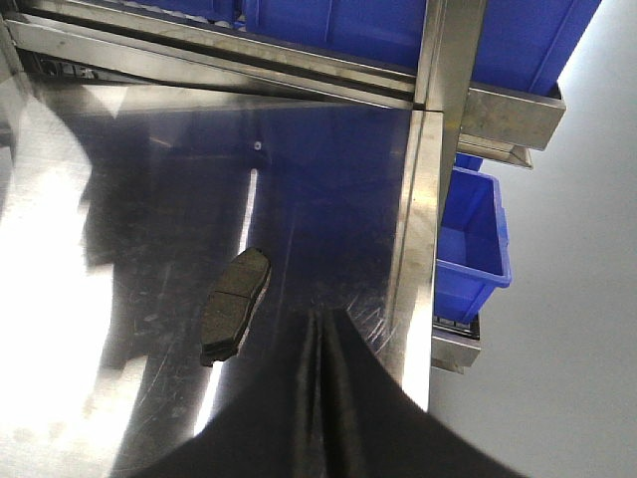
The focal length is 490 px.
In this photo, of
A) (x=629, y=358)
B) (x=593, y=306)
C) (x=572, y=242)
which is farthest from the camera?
(x=572, y=242)

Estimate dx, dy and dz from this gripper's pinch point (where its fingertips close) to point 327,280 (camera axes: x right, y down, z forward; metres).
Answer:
(0.008, 0.019, 0.299)

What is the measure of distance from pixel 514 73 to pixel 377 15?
203 mm

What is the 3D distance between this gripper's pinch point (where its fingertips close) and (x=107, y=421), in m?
0.27

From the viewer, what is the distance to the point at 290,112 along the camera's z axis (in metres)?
0.63

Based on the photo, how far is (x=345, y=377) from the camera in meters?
0.09

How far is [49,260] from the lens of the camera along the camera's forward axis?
43.3 cm

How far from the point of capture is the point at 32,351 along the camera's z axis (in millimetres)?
364

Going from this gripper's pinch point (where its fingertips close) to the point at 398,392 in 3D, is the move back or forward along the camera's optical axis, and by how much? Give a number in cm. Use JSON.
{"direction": "back", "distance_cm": 3.9}

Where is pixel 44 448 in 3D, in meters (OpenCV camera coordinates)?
(-0.172, 0.142, 0.311)

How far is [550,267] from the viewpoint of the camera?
151.6 centimetres

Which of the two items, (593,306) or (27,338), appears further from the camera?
(593,306)

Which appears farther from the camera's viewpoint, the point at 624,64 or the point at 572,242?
the point at 624,64

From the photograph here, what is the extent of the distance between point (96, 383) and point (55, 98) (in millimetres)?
462

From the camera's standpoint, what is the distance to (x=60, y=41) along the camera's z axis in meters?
0.68

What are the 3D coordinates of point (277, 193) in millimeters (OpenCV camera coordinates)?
(-42, -30, 508)

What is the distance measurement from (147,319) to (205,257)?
0.07m

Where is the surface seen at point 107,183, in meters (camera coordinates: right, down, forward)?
(-0.219, -0.041, 0.518)

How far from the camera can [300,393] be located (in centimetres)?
8.0

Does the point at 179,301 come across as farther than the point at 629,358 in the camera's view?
No

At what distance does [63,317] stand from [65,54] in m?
0.46

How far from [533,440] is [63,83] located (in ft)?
3.86

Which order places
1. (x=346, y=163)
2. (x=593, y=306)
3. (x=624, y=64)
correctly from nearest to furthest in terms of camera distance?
1. (x=346, y=163)
2. (x=593, y=306)
3. (x=624, y=64)

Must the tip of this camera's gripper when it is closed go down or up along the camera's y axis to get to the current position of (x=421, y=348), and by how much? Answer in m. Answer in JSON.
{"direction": "down", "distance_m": 0.064}

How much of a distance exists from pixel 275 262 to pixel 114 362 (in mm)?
148

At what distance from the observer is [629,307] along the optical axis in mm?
1400

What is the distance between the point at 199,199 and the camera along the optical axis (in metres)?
0.50
